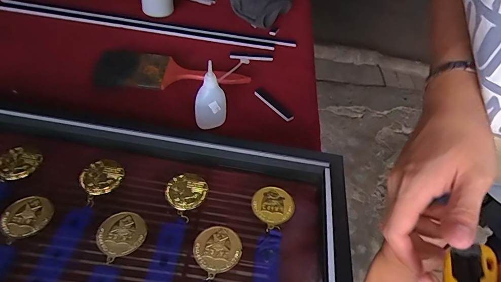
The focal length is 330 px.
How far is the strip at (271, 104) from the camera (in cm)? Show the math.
Edge pixels: (256, 89), (292, 119)
Physical span ~ 7.7 cm
Span in the image = sqrt((292 - 256)**2 + (119 - 89)**2) = 47 px
Distance from the camera = focal length * physical span / span in the image = 330 * 7.7 / 47 = 54.1 cm
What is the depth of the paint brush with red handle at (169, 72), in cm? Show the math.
Edge pixels: (92, 74), (251, 77)
Physical span ~ 27.2 cm
Span in the image = sqrt((251 - 92)**2 + (77 - 74)**2) = 159 px
Distance from the camera = focal length * physical span / span in the image = 330 * 27.2 / 159 = 56.5 cm
